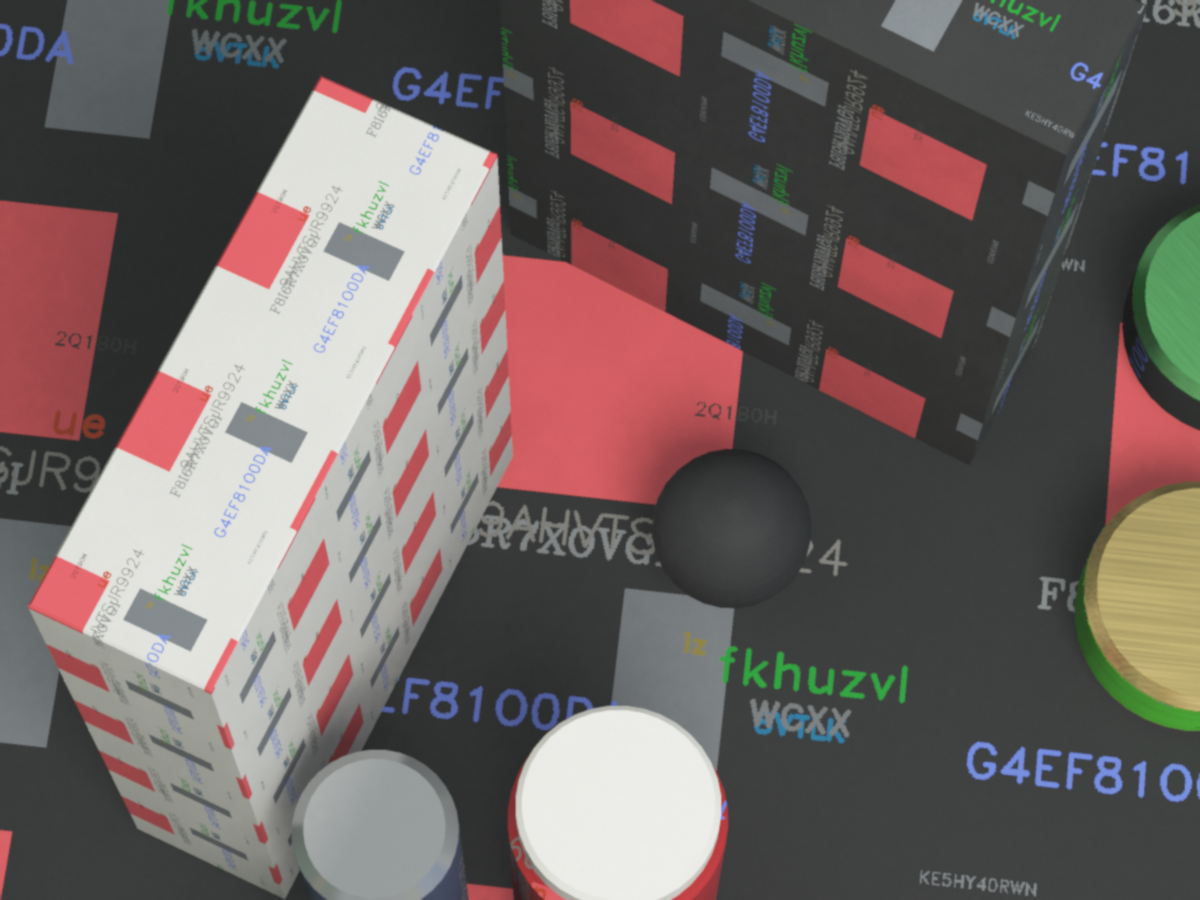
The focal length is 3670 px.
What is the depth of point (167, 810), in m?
1.234
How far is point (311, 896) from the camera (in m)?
1.184
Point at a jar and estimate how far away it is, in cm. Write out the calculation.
Pixel: (617, 812)
Edges: (509, 803), (725, 803)
Span in the image = 725 - 509 = 216 px
Actual span ≈ 6.8 cm
Depth = focal length · actual span / span in the image = 3670 · 6.8 / 216 = 115.5 cm
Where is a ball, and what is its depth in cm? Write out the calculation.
Pixel: (731, 528)
Edges: (727, 607), (736, 449)
Span in the image = √((736 - 727)² + (607 - 449)²) = 158 px
Actual span ≈ 5.6 cm
Depth = focal length · actual span / span in the image = 3670 · 5.6 / 158 = 130.1 cm
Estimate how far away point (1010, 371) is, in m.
1.302
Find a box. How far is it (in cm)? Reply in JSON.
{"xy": [292, 485], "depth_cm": 104.8}
